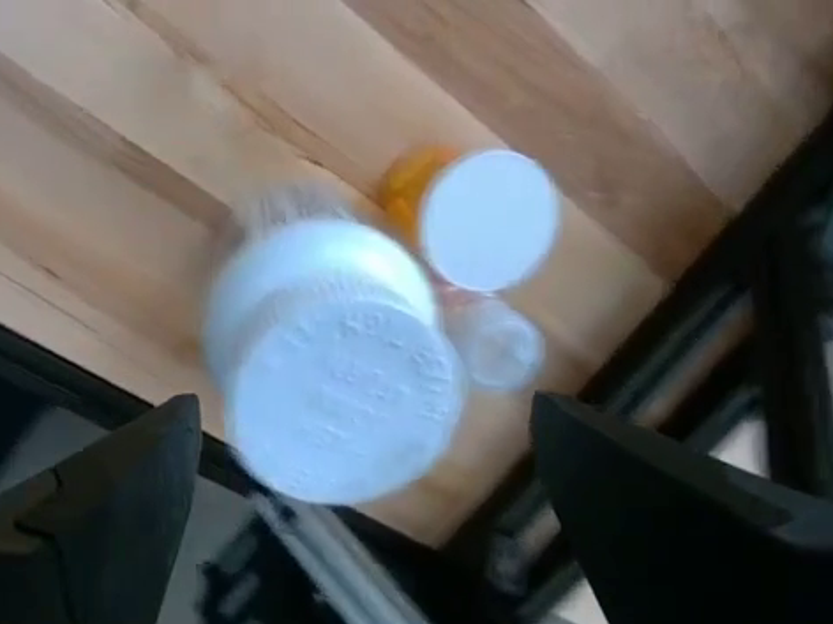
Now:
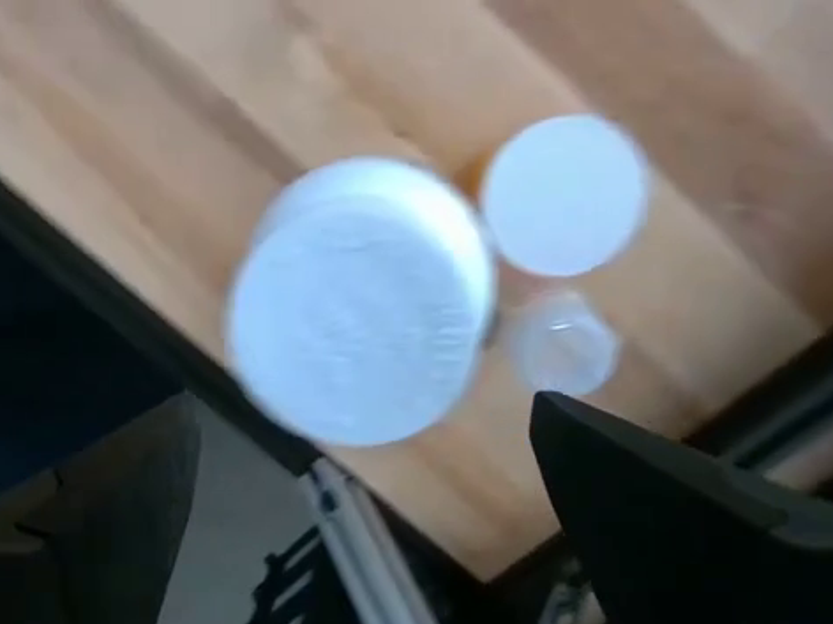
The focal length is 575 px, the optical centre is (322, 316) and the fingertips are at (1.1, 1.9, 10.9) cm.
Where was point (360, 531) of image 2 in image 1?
[324, 535]
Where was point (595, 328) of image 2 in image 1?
[521, 327]
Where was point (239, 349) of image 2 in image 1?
[241, 436]
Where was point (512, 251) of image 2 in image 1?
[450, 276]
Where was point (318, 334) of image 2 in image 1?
[317, 408]
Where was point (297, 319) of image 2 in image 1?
[297, 405]
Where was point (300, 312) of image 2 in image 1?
[300, 398]
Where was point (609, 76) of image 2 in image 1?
[489, 90]
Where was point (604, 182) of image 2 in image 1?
[522, 207]
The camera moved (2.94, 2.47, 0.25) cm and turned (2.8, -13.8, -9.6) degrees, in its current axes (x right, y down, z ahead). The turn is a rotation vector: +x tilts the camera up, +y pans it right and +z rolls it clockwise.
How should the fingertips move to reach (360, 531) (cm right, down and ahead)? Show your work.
In image 1: (324, 535)
Lens distortion: small
Without the rotation = (324, 535) rotated by (-2.8, 13.8, 9.6) degrees = (425, 582)
Shift in x = 425 - 360 = 65 px
Pixels from centre = 425 - 322 = 103 px
Depth = (focal length × move right - pixels from centre × move ahead) / shift = (575 × 2.94 - 103 × 0.25) / 65 = (1690.5 - 25.75) / 65 = 1664.75 / 65 = 25.6 cm
Right of the camera = (x - centre x) × depth / focal length = (360 - 322) × 25.6 / 575 = 1.7 cm
Down from the camera = (y - centre y) × depth / focal length = (531 - 316) × 25.6 / 575 = 9.6 cm
From the fingertips = (right, down, depth) - fingertips = (1.7, 9.6, 25.6) - (1.1, 1.9, 10.9) = (0.6, 7.7, 14.7) cm
Is that point where the fingertips would close? no
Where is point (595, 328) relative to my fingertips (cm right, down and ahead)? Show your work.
In image 1: (521, 327)
Lens distortion: small
Without the rotation = (521, 327) rotated by (-2.8, 13.8, 9.6) degrees = (686, 408)
Shift in x = 686 - 595 = 91 px
Pixels from centre = 686 - 322 = 364 px
Depth = (focal length × move right - pixels from centre × move ahead) / shift = (575 × 2.94 - 364 × 0.25) / 91 = (1690.5 - 91) / 91 = 1599.5 / 91 = 17.6 cm
Right of the camera = (x - centre x) × depth / focal length = (595 - 322) × 17.6 / 575 = 8.4 cm
Down from the camera = (y - centre y) × depth / focal length = (328 - 316) × 17.6 / 575 = 0.4 cm
From the fingertips = (right, down, depth) - fingertips = (8.4, 0.4, 17.6) - (1.1, 1.9, 10.9) = (7.3, -1.5, 6.7) cm
Is that point where the fingertips would close? no
